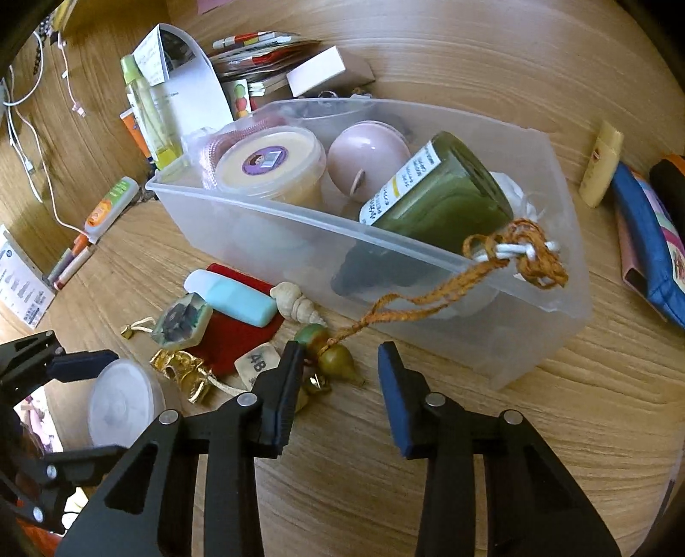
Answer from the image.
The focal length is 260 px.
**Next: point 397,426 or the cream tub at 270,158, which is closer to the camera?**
point 397,426

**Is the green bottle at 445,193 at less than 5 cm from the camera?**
no

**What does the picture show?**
A black gripper is over a wooden desk with a clear plastic bin of containers, some small trinkets and other clutter.

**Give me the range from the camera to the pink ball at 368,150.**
15.6 cm

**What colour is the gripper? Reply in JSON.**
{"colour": "black"}

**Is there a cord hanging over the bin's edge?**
Yes, a brown cord hangs over it.

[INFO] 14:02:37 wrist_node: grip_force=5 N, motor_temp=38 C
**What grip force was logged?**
5 N

